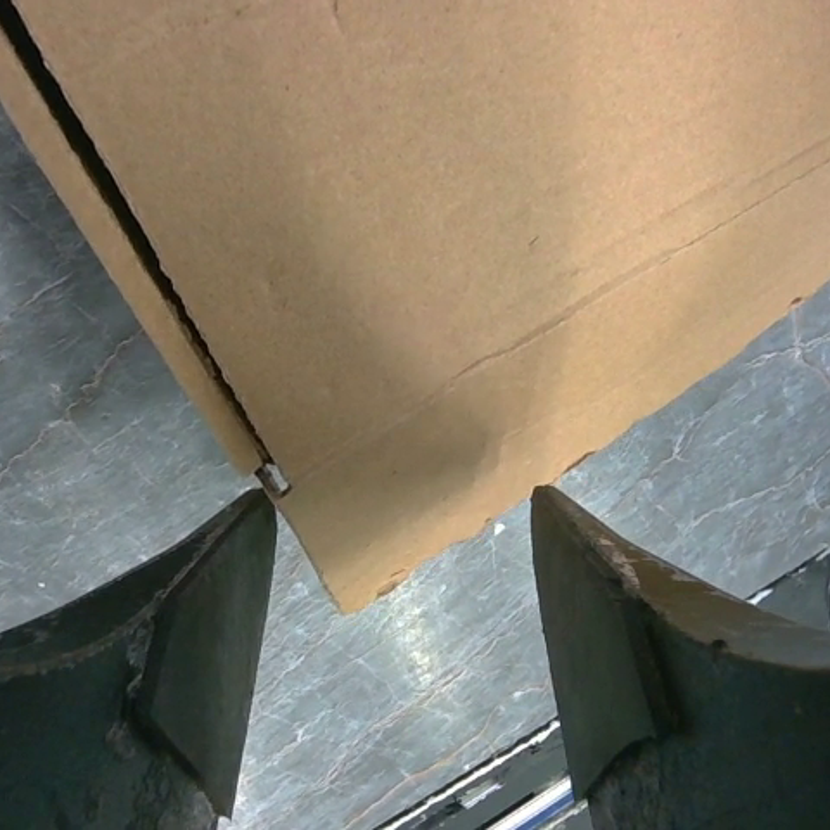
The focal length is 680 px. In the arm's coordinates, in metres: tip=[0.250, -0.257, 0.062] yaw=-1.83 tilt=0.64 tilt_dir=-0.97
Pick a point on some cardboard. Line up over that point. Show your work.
Cardboard: at (426, 241)
Where the gripper would land: (394, 500)
Gap right in the image ≈ 0.001 m
Gap up in the image ≈ 0.057 m
Image right, in the arm's axes = (cos(yaw), sin(yaw)) = (cos(-1.83), sin(-1.83)) = (-0.256, -0.967)
Image up, in the arm's axes = (-sin(yaw), cos(yaw)) = (0.967, -0.256)
Move = gap right · image right + gap up · image up = 0.001 · (-0.256, -0.967) + 0.057 · (0.967, -0.256) = (0.055, -0.016) m
New position = tip + move = (0.250, -0.257) + (0.055, -0.016) = (0.305, -0.273) m
Length of the move = √(0.055² + (-0.016)²) = 0.057 m
Lined up before the move (within 0.02 m)? 0.057 ≥ 0.02, so no
